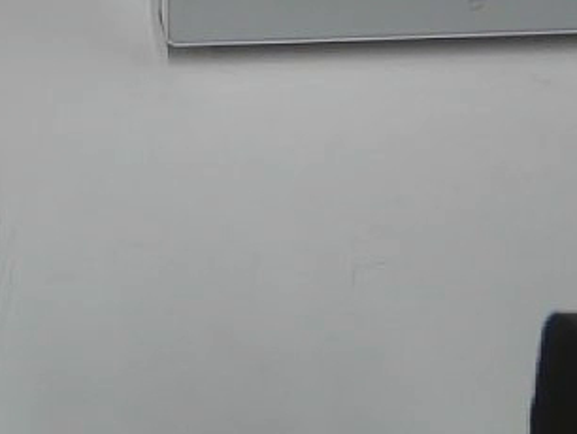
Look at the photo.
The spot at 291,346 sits 42.0 cm from the camera.
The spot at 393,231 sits 46.7 cm from the camera.
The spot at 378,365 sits 41.9 cm from the camera.
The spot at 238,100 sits 51.6 cm from the camera.
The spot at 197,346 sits 41.5 cm from the camera.
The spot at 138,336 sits 41.5 cm from the camera.
